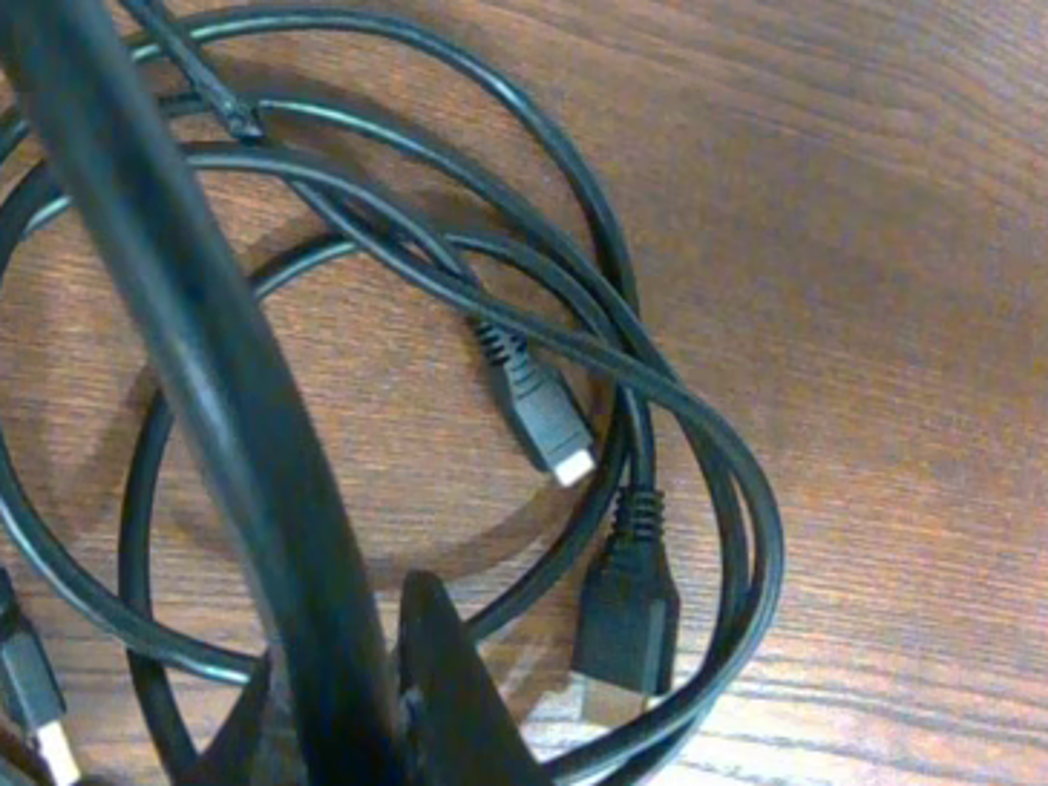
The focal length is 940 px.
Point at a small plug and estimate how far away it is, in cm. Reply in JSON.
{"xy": [629, 600], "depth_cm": 20.7}
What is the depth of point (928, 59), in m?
0.264
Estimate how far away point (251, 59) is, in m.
0.202
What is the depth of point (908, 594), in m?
0.244
